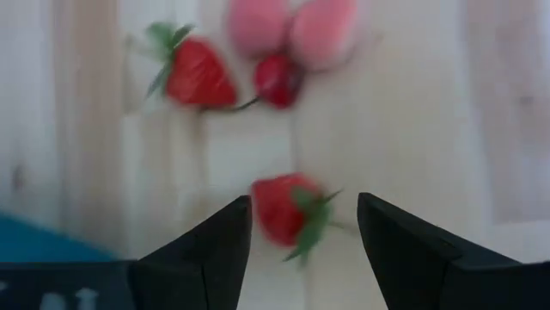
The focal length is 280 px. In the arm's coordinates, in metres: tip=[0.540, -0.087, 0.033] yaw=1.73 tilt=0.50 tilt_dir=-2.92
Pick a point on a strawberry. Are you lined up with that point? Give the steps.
Strawberry: at (288, 211)
Where the gripper would land: (301, 205)
Gap right in the picture ≈ -0.005 m
Gap up in the picture ≈ -0.002 m
Picture right, in the arm's axes = (cos(yaw), sin(yaw)) = (cos(1.73), sin(1.73)) = (-0.159, 0.987)
Picture up, in the arm's axes = (-sin(yaw), cos(yaw)) = (-0.987, -0.159)
Move = gap right × picture right + gap up × picture up = -0.005 × (-0.159, 0.987) + (-0.002) × (-0.987, -0.159) = (0.003, -0.005) m
Target = tip + move = (0.540, -0.087) + (0.003, -0.005) = (0.543, -0.092) m
Distance to move = √(0.003² + (-0.005)²) = 0.006 m
Lined up (within 0.02 m)? 0.006 < 0.02, so yes
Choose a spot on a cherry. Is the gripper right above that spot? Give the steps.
Cherry: at (279, 79)
Where the gripper would land: (301, 205)
Gap right in the picture ≈ -0.009 m
Gap up in the picture ≈ 0.058 m
Picture right, in the arm's axes = (cos(yaw), sin(yaw)) = (cos(1.73), sin(1.73)) = (-0.159, 0.987)
Picture up, in the arm's axes = (-sin(yaw), cos(yaw)) = (-0.987, -0.159)
Move = gap right × picture right + gap up × picture up = -0.009 × (-0.159, 0.987) + 0.058 × (-0.987, -0.159) = (-0.056, -0.018) m
Target = tip + move = (0.540, -0.087) + (-0.056, -0.018) = (0.484, -0.105) m
Distance to move = √((-0.056)² + (-0.018)²) = 0.059 m
Lined up (within 0.02 m)? 0.059 ≥ 0.02, so no
